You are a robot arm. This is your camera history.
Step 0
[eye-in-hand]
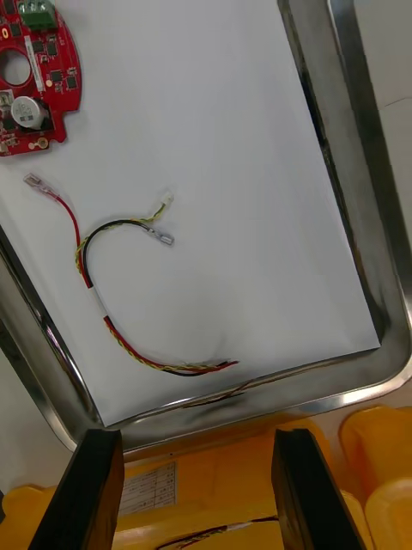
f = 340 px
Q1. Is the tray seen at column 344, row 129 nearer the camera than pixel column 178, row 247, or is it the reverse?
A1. the tray seen at column 344, row 129

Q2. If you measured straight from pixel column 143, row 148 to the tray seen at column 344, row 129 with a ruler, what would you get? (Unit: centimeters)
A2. 11.4 cm

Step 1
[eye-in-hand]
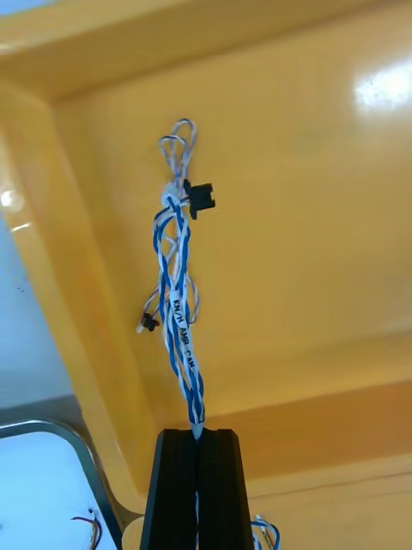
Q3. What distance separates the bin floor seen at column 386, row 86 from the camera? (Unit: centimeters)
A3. 21.7 cm

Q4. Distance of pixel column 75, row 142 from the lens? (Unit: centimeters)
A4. 23.2 cm

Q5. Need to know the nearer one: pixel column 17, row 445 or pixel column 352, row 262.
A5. pixel column 352, row 262

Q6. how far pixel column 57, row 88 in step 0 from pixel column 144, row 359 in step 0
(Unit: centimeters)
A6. 18.4 cm

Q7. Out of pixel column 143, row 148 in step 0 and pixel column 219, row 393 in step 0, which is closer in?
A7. pixel column 143, row 148 in step 0

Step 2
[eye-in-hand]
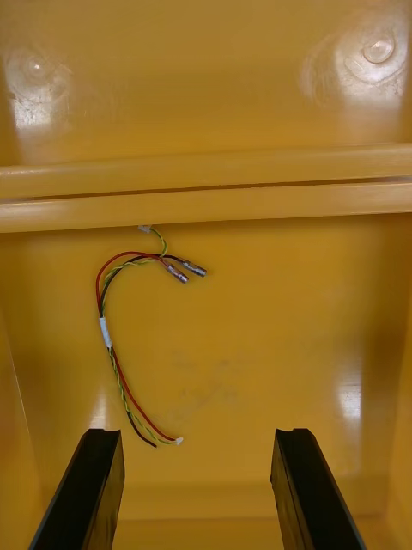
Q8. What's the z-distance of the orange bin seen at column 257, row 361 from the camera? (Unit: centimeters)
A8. 25.8 cm

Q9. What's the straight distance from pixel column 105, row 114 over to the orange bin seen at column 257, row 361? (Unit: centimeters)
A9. 20.2 cm

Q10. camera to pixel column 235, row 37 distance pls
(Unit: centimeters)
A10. 20.1 cm

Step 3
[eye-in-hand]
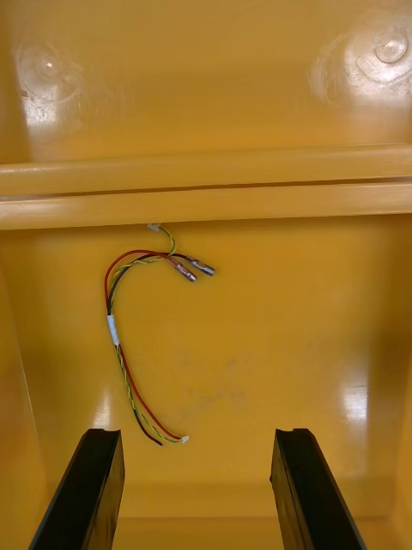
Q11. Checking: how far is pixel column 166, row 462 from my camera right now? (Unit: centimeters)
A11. 28.4 cm

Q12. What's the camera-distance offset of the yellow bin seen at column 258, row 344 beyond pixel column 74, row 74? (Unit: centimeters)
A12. 4.6 cm

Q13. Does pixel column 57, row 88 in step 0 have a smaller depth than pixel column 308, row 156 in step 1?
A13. yes

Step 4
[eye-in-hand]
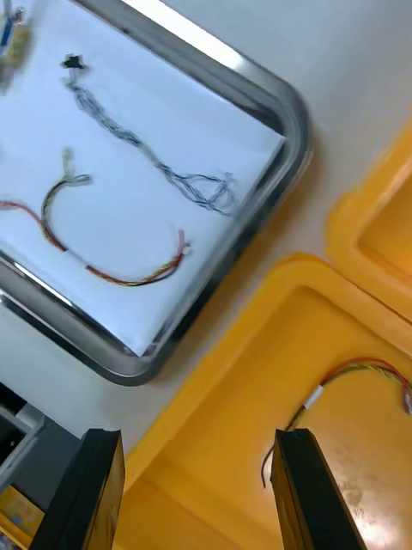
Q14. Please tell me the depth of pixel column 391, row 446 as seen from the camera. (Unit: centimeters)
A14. 27.6 cm

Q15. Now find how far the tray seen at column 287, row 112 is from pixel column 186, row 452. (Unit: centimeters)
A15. 30.2 cm

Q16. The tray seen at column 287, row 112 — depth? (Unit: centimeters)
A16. 20.6 cm

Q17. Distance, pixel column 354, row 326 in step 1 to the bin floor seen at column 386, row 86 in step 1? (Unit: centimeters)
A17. 16.9 cm

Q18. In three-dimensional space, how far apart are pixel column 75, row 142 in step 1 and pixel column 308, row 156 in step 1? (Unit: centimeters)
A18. 16.0 cm

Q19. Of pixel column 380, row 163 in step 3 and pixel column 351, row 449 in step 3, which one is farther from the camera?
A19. pixel column 351, row 449 in step 3

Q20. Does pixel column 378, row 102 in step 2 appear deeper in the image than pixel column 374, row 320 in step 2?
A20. no

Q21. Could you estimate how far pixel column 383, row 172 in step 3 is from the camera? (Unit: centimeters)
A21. 16.0 cm

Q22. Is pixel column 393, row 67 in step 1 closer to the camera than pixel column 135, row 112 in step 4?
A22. yes

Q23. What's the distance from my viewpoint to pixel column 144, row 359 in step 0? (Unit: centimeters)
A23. 24.8 cm

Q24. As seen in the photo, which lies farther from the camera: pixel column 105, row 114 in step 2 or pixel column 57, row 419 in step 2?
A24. pixel column 57, row 419 in step 2

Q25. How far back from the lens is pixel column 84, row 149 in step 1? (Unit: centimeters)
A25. 23.3 cm

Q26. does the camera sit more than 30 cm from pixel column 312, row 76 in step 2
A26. no

